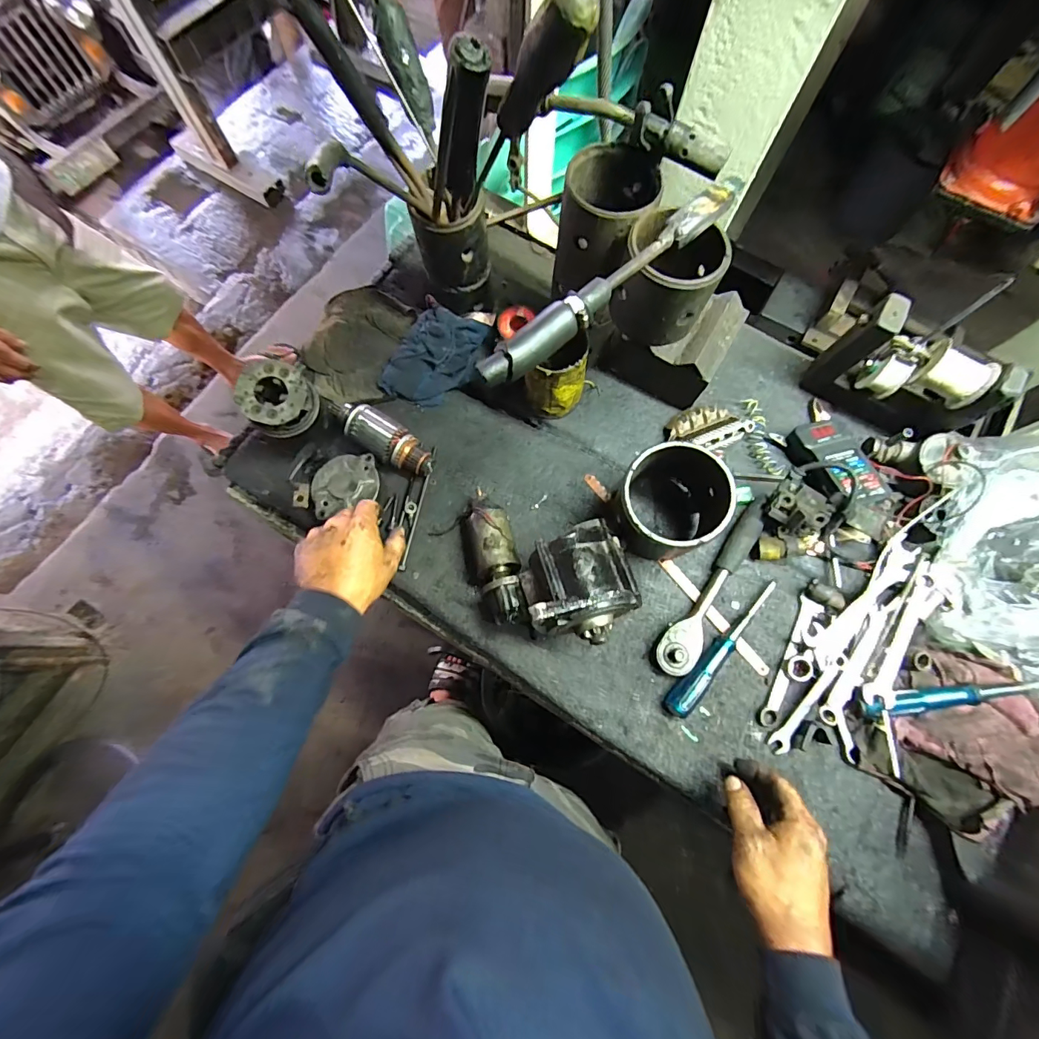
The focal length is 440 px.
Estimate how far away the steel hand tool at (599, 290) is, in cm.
36.0
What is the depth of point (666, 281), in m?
0.377
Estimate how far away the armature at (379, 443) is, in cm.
55.5
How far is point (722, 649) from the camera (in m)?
0.495
